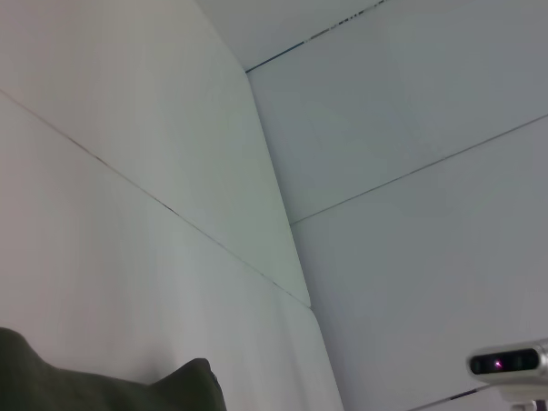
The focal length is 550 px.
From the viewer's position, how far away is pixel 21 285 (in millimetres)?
328

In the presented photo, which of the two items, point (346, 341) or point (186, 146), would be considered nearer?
point (186, 146)

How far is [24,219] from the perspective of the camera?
0.354 metres

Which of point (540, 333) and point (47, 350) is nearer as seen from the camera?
point (47, 350)

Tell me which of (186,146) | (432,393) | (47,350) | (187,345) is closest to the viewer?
(47,350)

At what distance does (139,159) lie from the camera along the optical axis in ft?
1.801

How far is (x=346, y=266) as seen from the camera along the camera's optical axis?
0.990m

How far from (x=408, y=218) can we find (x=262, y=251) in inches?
12.00

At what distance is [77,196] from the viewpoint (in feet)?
1.383

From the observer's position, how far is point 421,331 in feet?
2.966

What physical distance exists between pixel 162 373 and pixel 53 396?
0.428 feet

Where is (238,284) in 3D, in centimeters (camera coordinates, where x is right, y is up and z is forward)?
(-4.3, -9.5, 66.6)

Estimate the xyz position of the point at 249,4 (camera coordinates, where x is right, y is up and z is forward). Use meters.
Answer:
(-0.047, 0.389, 1.074)

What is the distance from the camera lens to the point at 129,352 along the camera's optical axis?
40.2 cm

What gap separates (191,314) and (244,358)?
10.7 cm

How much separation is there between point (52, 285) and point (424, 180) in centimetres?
76.3

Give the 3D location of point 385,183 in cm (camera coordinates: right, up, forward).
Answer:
(20.5, 4.1, 101.9)

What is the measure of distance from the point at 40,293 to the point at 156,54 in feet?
1.520

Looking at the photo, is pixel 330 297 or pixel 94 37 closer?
pixel 94 37

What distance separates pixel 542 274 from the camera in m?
0.866

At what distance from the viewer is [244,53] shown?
1.181 meters

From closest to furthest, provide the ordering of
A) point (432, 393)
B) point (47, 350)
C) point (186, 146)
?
point (47, 350), point (186, 146), point (432, 393)

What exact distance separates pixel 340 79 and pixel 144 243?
2.458ft
